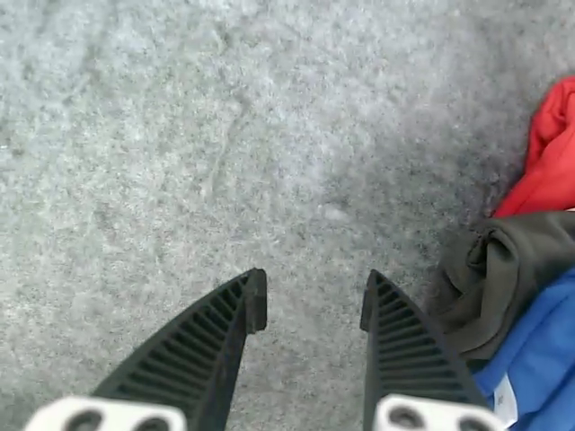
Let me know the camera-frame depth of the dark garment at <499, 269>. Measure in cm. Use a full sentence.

The dark garment at <499, 269> lies at roughly 14.6cm from the camera.

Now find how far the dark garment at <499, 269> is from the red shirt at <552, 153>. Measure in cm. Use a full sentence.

The dark garment at <499, 269> lies at a distance from the red shirt at <552, 153> of about 6.7cm.

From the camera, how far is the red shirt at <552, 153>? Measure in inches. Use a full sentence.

Looking through the camera, the red shirt at <552, 153> is about 6.9in away.

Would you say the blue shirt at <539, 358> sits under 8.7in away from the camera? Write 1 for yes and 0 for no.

1

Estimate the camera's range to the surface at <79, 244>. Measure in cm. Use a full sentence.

The surface at <79, 244> has a depth from the camera of 18.8cm.

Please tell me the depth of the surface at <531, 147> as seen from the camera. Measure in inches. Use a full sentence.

Looking through the camera, the surface at <531, 147> is about 7.7in away.

